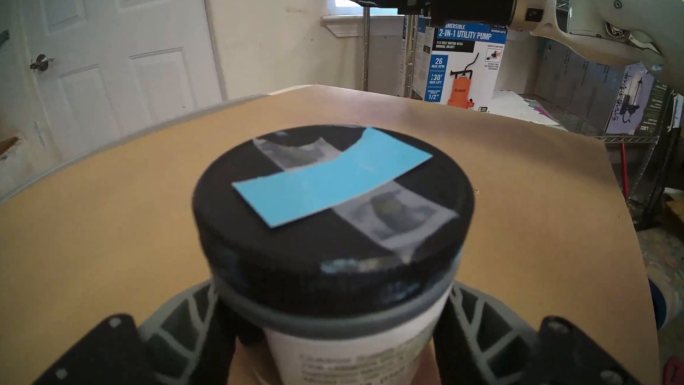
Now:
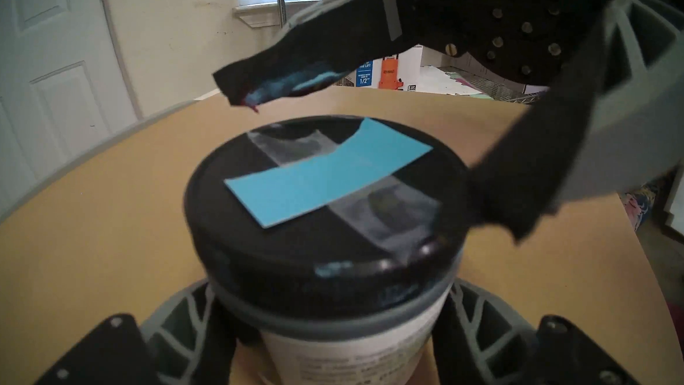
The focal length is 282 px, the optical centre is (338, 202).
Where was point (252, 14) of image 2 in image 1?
[338, 23]
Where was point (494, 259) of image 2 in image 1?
[470, 266]
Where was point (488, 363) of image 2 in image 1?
on the gripper
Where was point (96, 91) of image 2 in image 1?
[191, 76]
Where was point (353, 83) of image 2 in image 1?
[421, 97]
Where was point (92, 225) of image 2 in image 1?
[155, 177]
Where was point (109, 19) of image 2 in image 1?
[208, 13]
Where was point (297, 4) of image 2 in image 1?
[379, 17]
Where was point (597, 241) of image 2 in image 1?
[597, 276]
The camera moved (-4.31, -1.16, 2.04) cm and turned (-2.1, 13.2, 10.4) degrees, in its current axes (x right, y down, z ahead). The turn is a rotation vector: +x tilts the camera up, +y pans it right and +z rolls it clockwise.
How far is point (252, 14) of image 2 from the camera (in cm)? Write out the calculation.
In image 1: (338, 23)
Lens distortion: too large to triangulate
Depth ≈ 86.8 cm
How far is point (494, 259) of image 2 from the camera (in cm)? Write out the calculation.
In image 1: (470, 266)
Lens distortion: small
With the camera's turn undone = (470, 266) rotated by (2.1, -13.2, -10.4) degrees = (405, 234)
Shift in x = 405 − 494 = -89 px
Pixels from centre = 405 − 338 = 67 px
Depth = (focal length × move right − pixels from centre × move ahead) / shift = (282 × (-4.31) − 67 × 2.04) / (-89) = (-1215.42 − 136.68) / (-89) = -1352.1 / (-89) = 15.2 cm
